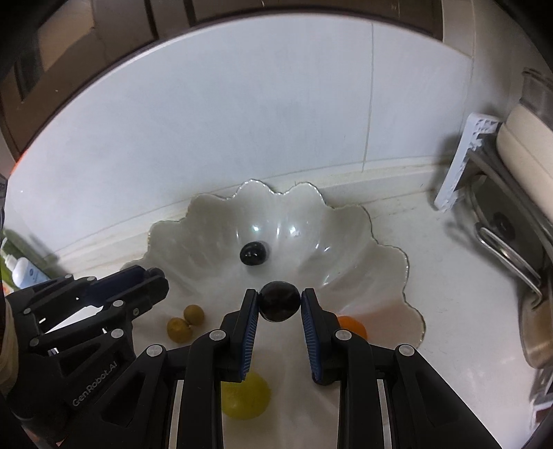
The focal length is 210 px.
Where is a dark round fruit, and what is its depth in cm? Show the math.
Location: (279, 304)
Endpoints: (279, 280), (279, 322)
Size in pixels = 322 - 280 = 42 px
Physical size ≈ 2.5 cm
Distance = focal length * physical size / size in pixels = 210 * 2.5 / 42 = 12.5 cm
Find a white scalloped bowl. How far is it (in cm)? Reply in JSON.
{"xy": [345, 221], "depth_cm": 20.7}
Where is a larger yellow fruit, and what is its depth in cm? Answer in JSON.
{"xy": [246, 397], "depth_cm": 12.8}
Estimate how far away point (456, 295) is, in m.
0.192
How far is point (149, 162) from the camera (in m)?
0.197
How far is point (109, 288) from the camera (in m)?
0.114
